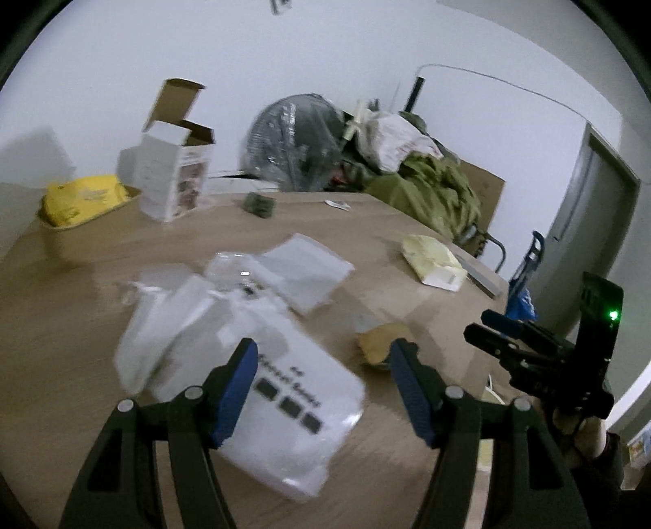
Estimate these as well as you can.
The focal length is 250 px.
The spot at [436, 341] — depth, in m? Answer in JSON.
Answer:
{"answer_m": 0.301}
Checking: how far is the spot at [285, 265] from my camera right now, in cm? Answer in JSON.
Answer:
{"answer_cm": 33.9}
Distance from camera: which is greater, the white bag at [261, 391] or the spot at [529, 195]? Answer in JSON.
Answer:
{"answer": "spot at [529, 195]"}
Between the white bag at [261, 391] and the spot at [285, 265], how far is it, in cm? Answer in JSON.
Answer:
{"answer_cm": 21.8}
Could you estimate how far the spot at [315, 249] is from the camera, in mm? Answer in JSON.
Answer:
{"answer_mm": 393}
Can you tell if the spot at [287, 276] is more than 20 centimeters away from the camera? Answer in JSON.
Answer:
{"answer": true}
